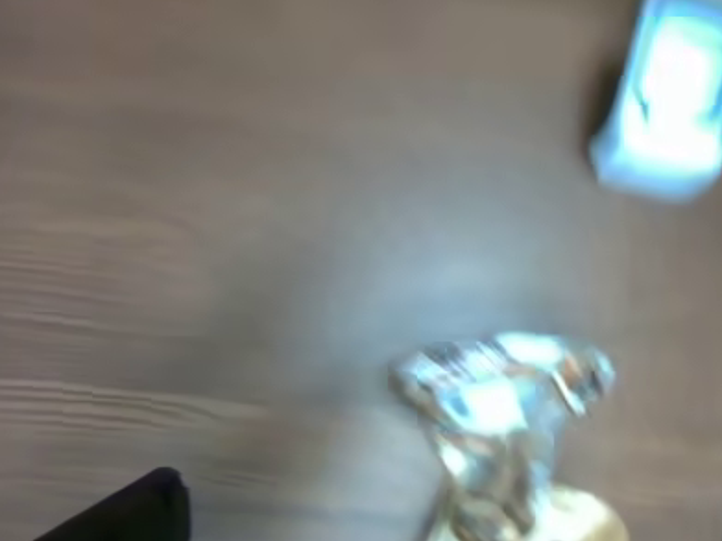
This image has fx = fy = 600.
**Side of the packet at column 503, row 468 with respect to the end effector: left or right?**
right

**Robot, how far forward along the approach axis is the packet at column 503, row 468 from your fingertips? I need it in m. Roughly is fine.**
0.26 metres or so.

